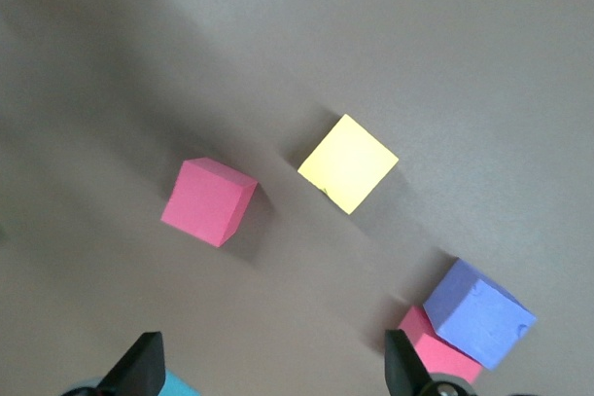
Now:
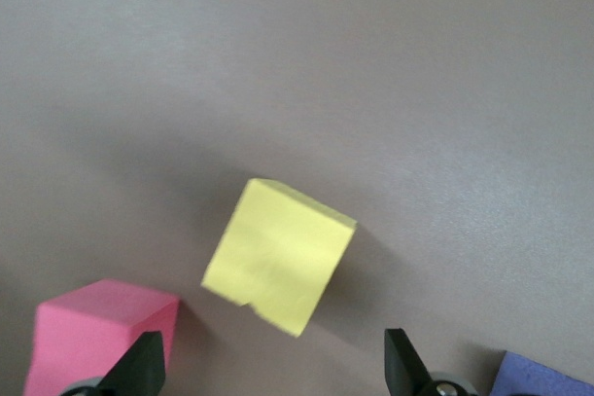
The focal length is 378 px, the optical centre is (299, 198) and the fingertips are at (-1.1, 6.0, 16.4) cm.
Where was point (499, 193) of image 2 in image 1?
[484, 161]
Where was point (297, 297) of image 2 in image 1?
[353, 192]
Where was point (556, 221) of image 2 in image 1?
[511, 186]
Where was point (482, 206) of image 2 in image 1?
[471, 167]
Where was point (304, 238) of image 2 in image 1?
[367, 157]
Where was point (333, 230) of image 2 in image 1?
[386, 156]
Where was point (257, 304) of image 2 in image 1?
[328, 190]
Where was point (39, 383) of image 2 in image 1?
[173, 211]
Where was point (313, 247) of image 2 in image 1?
[370, 164]
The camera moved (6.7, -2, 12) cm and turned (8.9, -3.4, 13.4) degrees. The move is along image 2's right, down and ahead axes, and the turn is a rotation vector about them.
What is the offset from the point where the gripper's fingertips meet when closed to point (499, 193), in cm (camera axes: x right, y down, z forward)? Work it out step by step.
In image 1: (484, 161)
Lens distortion: small, but there's too little parallax to triangulate reliably
Estimated depth ≈ 22.5 cm
Right of the camera = (x - centre x) × depth / focal length = (499 - 299) × 22.5 / 378 = 11.9 cm
Down from the camera = (y - centre y) × depth / focal length = (193 - 198) × 22.5 / 378 = -0.3 cm
Offset = (right, down, depth) - fingertips = (11.9, -0.3, 22.5) - (-1.1, 6.0, 16.4) = (13.0, -6.3, 6.1) cm
If I closed now, would that point be between the fingertips? no
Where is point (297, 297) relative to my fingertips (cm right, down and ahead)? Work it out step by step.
In image 1: (353, 192)
Lens distortion: small
Corrected for the turn = (353, 192) rotated by (-8.9, 3.4, -13.4) degrees = (380, 235)
Shift in x = 380 - 297 = 83 px
Pixels from centre = 380 - 299 = 81 px
Depth = (focal length × move right - pixels from centre × move ahead) / shift = (378 × 6.7 - 81 × 12) / 83 = (2532.6 - 972) / 83 = 1560.6 / 83 = 18.8 cm
Right of the camera = (x - centre x) × depth / focal length = (297 - 299) × 18.8 / 378 = -0.1 cm
Down from the camera = (y - centre y) × depth / focal length = (297 - 198) × 18.8 / 378 = 4.9 cm
Offset = (right, down, depth) - fingertips = (-0.1, 4.9, 18.8) - (-1.1, 6.0, 16.4) = (1.0, -1.1, 2.4) cm
If I closed now, would that point be between the fingertips? no
